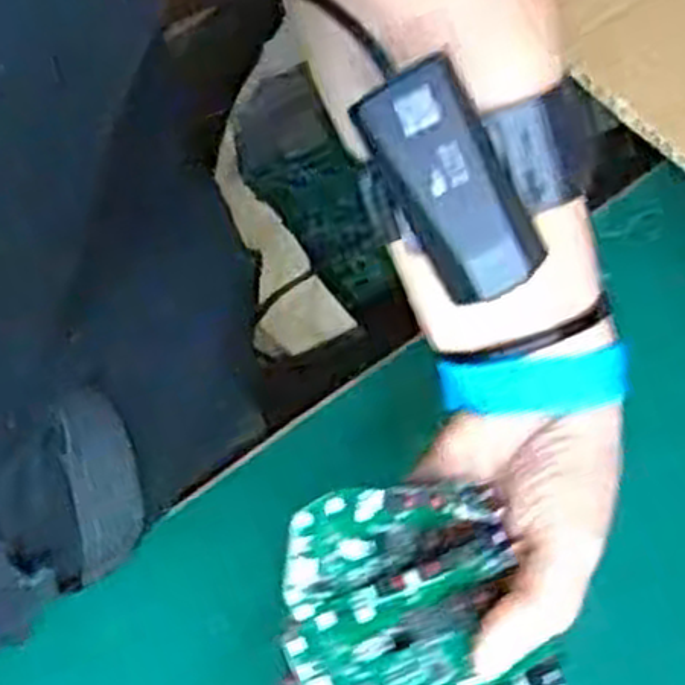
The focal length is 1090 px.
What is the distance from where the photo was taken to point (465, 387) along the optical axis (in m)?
0.40

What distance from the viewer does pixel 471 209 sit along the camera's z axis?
329mm

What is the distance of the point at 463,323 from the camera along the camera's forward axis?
1.319 feet

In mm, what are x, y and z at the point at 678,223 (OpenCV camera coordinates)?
(170, -57, 593)

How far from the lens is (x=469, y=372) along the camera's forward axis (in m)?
0.40

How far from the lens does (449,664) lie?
34.9 cm

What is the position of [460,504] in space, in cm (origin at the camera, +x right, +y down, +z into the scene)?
(4.1, 5.8, 38.5)

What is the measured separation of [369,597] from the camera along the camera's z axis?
352mm

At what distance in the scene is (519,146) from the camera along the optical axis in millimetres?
367

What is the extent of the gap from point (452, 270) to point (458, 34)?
74mm

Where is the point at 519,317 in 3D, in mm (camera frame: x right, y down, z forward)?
(61, -7, 398)

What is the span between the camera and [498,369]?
0.40 m

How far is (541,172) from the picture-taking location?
36.9cm
